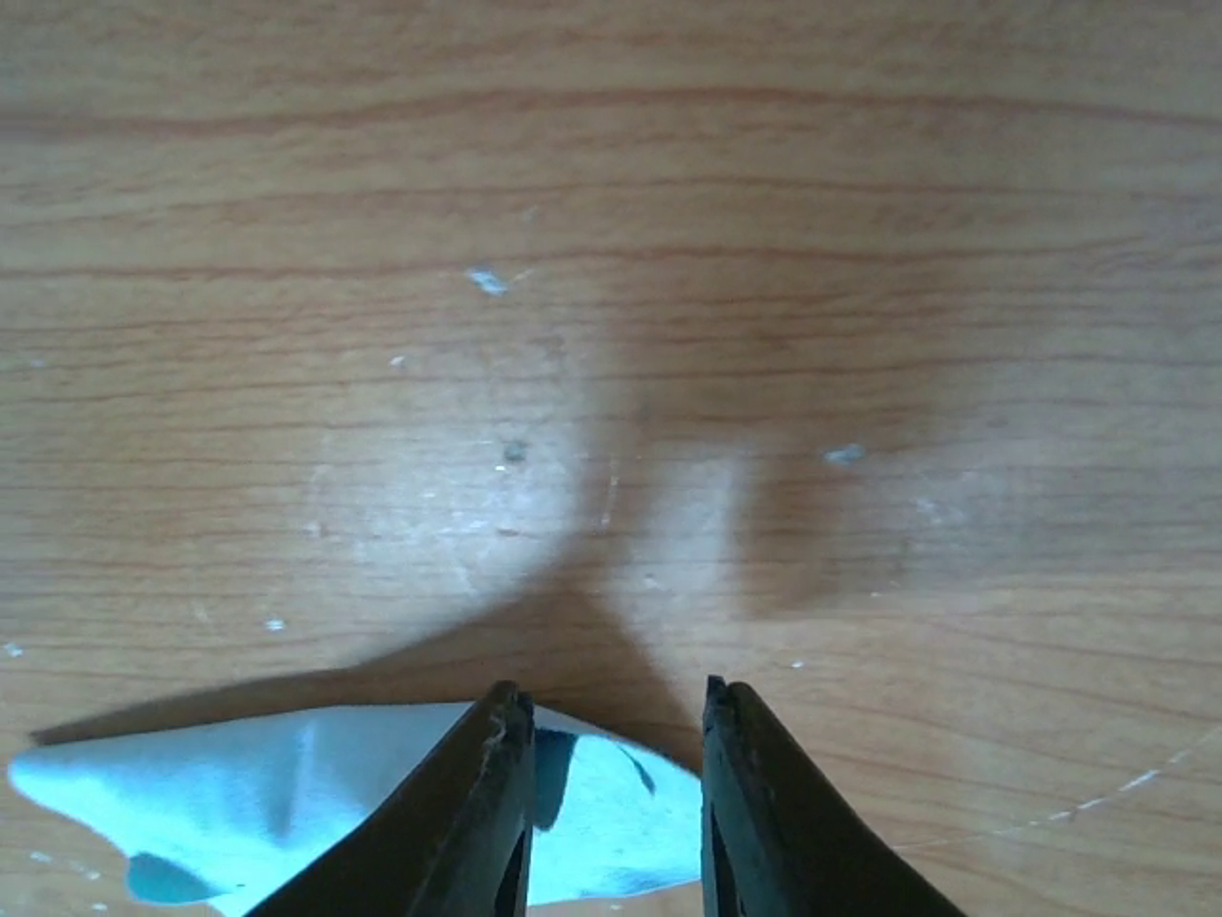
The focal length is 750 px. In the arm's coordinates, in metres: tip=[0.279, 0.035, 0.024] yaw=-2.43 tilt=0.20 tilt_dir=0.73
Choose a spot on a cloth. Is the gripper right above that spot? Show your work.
Cloth: at (287, 812)
Going straight down, the gripper lands at: (645, 620)
Error right in the picture ≈ -0.064 m
Error up in the picture ≈ -0.049 m
Picture right, in the arm's axes = (cos(yaw), sin(yaw)) = (cos(-2.43), sin(-2.43)) = (-0.757, -0.653)
Picture up, in the arm's axes = (-sin(yaw), cos(yaw)) = (0.653, -0.757)
Move = error right * picture right + error up * picture up = -0.064 * (-0.757, -0.653) + (-0.049) * (0.653, -0.757) = (0.016, 0.079) m
New position = tip + move = (0.279, 0.035) + (0.016, 0.079) = (0.295, 0.114) m
Length of the move = sqrt(0.016^2 + 0.079^2) = 0.081 m
Lined up (within 0.02 m)? 0.081 >= 0.02, so no
